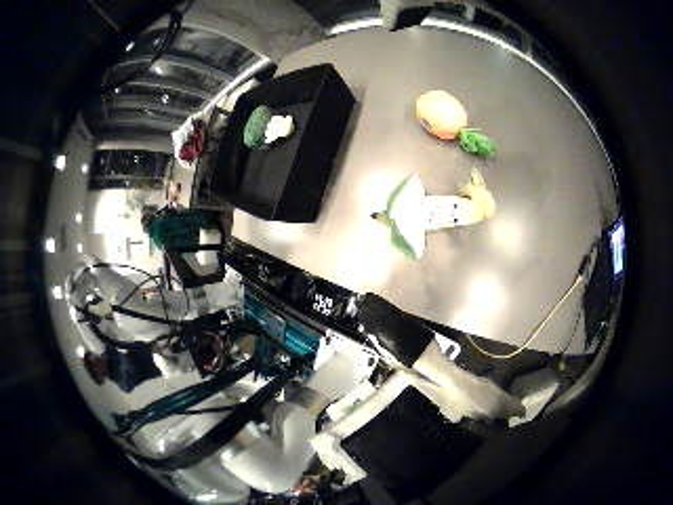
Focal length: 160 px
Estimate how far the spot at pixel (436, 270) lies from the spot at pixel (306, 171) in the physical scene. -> 33.3 centimetres.
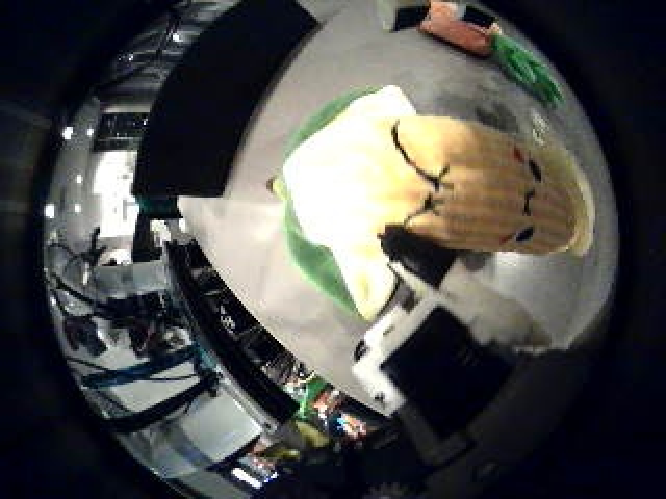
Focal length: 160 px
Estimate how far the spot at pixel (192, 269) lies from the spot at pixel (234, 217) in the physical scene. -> 30.0 centimetres.
